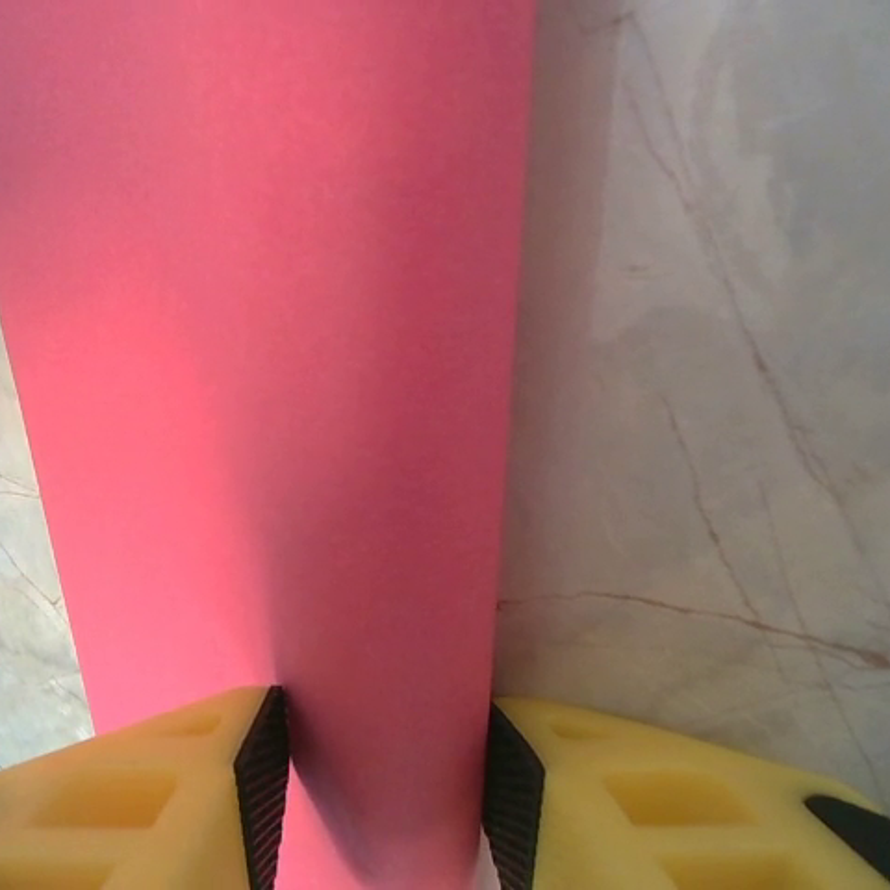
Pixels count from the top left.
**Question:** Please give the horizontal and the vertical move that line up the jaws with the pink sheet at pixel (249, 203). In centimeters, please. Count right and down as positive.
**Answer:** -1.5, -6.2

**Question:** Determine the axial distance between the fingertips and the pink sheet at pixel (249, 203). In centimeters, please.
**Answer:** 1.2

